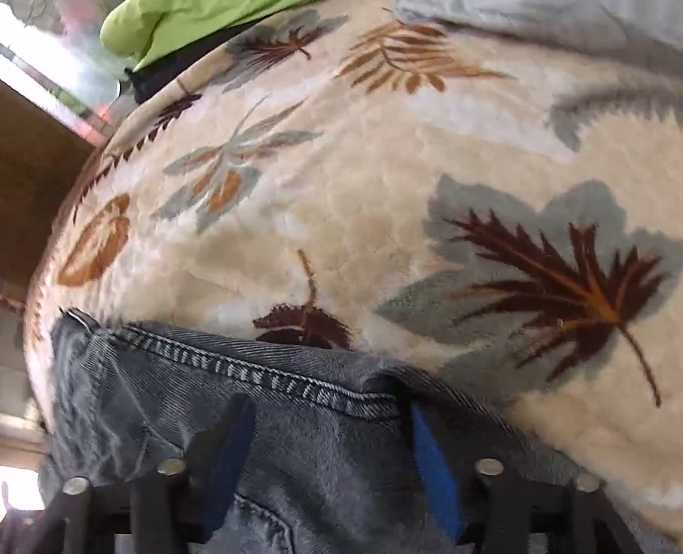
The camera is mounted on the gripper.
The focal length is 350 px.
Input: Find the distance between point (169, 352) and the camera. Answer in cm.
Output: 16 cm
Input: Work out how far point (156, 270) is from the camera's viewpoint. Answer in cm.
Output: 22 cm
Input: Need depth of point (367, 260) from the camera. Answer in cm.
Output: 18 cm
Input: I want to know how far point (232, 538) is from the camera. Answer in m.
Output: 0.12 m
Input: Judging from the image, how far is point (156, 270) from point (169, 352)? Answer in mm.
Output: 83 mm
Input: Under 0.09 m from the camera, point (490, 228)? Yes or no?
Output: no
